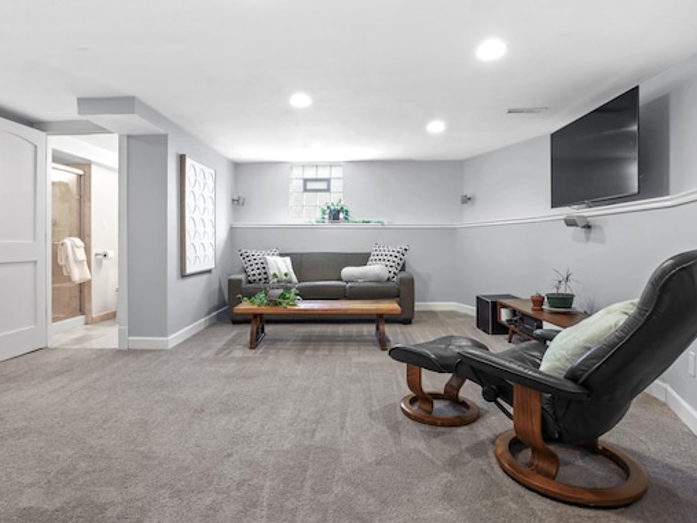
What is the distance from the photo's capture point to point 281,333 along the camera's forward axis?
4.61 m

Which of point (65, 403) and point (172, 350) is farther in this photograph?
point (172, 350)

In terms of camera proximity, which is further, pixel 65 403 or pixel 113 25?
pixel 65 403

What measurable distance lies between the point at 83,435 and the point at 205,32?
2.31 metres

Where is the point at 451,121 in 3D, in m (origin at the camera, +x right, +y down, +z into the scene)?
(1.03, -1.41, 4.16)

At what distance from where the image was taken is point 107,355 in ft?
12.2

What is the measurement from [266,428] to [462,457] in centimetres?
102

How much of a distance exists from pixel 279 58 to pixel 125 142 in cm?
211

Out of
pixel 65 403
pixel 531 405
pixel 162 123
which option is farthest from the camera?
pixel 162 123

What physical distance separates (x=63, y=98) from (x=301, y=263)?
343cm

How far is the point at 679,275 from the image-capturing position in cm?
143

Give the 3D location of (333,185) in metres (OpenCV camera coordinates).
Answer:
(-0.24, -1.18, 6.28)

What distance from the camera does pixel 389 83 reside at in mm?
3112

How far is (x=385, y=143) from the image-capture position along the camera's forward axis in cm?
506

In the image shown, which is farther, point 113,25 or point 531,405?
point 113,25

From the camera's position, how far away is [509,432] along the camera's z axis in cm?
219

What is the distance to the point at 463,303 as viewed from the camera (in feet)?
19.8

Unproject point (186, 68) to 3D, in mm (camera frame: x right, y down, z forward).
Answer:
(-1127, -1340, 2763)

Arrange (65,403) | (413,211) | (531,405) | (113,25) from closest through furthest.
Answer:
(531,405)
(113,25)
(65,403)
(413,211)

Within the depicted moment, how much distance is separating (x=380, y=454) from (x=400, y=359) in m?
0.54

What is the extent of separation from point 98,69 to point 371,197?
406 centimetres

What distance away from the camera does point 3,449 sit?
6.53 feet

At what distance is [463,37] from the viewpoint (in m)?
2.42
